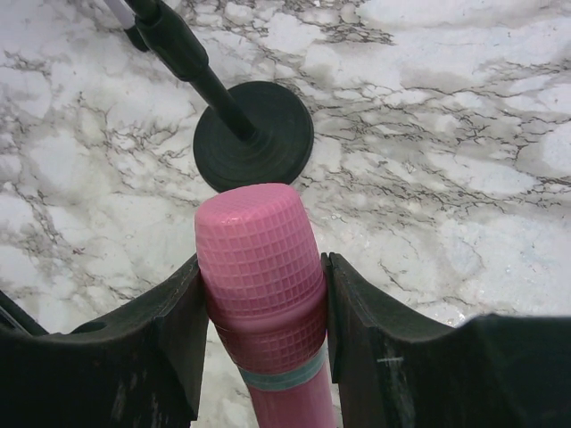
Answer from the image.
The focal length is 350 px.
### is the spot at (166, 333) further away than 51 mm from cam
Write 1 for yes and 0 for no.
1

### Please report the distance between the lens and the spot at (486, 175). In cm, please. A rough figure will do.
26 cm

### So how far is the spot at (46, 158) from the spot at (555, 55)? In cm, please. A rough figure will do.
49 cm

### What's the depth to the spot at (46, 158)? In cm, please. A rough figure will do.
38 cm

